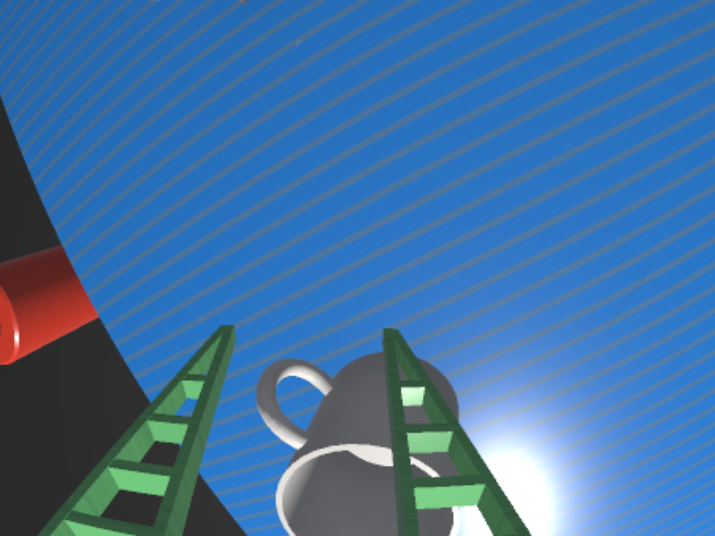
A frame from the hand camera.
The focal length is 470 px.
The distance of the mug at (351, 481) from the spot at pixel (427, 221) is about 0.166 metres.
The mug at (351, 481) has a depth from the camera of 0.273 metres.
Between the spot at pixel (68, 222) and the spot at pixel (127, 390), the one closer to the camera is the spot at pixel (68, 222).
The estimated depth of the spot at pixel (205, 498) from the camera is 1.398 metres.
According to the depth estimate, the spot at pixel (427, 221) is 0.258 metres from the camera.
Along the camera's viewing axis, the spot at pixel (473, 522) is 0.301 metres out.
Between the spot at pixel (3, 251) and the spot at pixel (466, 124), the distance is 1.709 metres.
